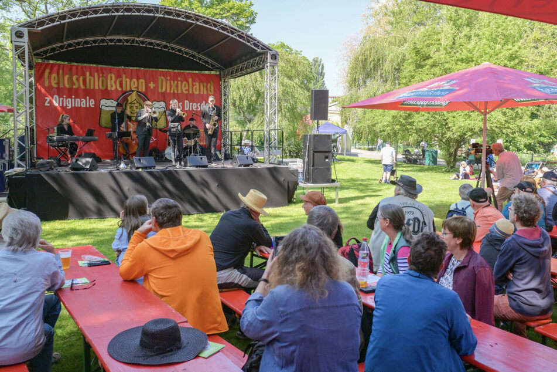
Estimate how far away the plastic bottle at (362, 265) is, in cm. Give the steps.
Edge pixels: (363, 237), (363, 287)
True size ≈ 34.9 cm
Size in the image = 287 − 237 = 50 px
Focal length ≈ 440 px
Distance = focal length × true size ÷ size in the image = 440 × 34.9 ÷ 50 = 307.1 cm
